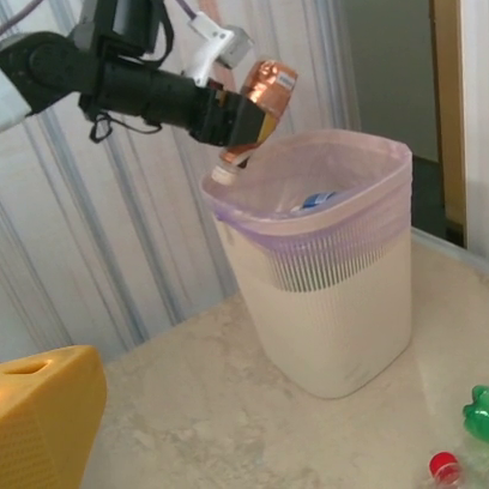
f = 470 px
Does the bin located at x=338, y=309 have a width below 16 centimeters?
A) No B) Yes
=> A
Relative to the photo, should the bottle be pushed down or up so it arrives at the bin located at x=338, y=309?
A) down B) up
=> A
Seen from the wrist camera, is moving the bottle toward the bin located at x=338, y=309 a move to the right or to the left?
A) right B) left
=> A
